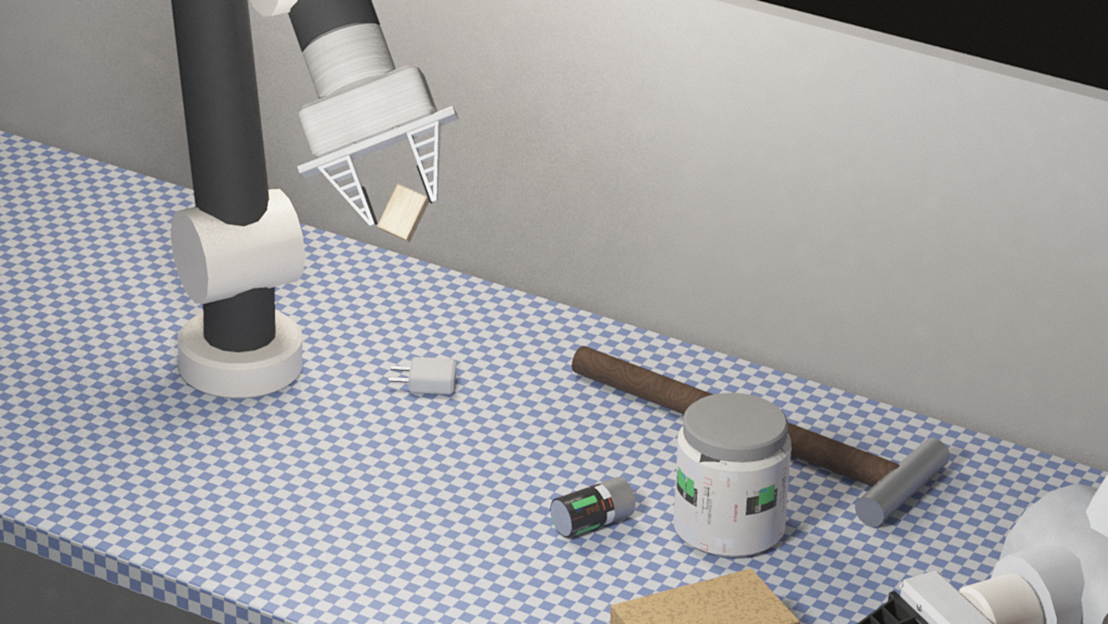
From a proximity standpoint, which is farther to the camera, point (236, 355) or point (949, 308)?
point (949, 308)

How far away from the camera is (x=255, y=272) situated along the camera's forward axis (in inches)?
107.64

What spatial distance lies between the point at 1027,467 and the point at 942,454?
78 mm

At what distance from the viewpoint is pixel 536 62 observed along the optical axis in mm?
3121

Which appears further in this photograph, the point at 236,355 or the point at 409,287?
the point at 409,287

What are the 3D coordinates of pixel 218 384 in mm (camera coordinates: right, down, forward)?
(-284, 61, 2771)

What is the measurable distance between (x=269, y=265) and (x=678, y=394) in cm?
36.1

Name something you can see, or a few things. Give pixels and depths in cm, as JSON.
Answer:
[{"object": "plug", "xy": [428, 375], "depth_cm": 278.6}, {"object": "jar", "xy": [732, 475], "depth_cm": 255.0}]

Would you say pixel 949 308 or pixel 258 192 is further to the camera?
pixel 949 308

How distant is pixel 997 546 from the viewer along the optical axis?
262.0 cm

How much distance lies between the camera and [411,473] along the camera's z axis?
105.86 inches

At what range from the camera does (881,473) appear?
266.9 cm

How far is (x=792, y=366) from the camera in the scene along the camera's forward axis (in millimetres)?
3127

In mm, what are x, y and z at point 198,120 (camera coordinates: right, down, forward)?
(-293, -157, 2698)

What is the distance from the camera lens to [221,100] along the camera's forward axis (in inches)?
105.80

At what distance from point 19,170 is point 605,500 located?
0.80 m

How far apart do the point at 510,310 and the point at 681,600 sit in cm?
52.4

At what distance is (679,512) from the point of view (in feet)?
8.53
